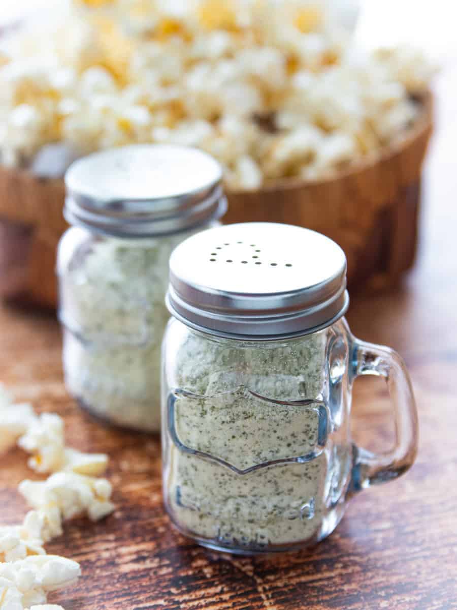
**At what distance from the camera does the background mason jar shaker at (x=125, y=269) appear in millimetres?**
359 mm

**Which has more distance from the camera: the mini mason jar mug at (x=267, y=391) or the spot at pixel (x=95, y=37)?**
the spot at pixel (x=95, y=37)

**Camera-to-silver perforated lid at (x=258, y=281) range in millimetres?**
298 mm

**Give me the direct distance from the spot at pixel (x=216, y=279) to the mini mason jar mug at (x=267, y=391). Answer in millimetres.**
32 mm

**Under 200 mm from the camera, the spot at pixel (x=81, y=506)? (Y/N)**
N

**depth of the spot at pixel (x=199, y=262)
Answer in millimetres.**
306 mm

